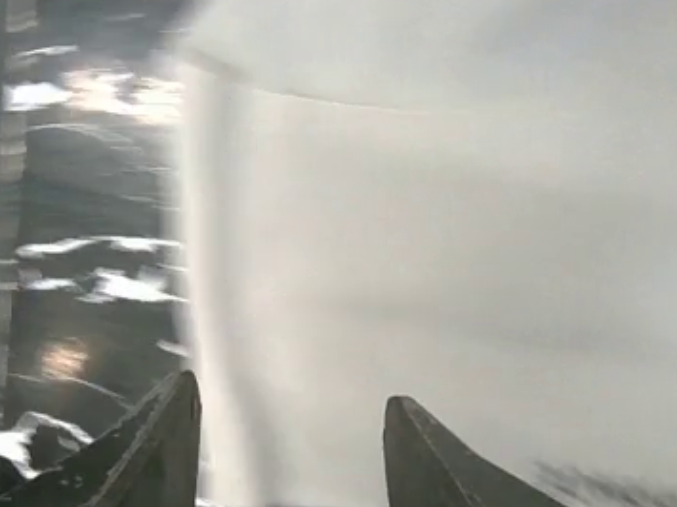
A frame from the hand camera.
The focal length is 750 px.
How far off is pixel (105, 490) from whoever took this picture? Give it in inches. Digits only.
3.5
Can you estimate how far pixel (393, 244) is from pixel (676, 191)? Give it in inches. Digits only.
2.6
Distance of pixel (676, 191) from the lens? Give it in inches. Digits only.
7.0
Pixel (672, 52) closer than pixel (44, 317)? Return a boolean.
True
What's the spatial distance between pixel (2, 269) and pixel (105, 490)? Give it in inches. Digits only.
5.4
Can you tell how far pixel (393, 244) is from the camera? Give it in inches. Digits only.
7.5
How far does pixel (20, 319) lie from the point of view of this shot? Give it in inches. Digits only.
8.2
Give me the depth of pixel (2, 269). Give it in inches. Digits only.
8.1
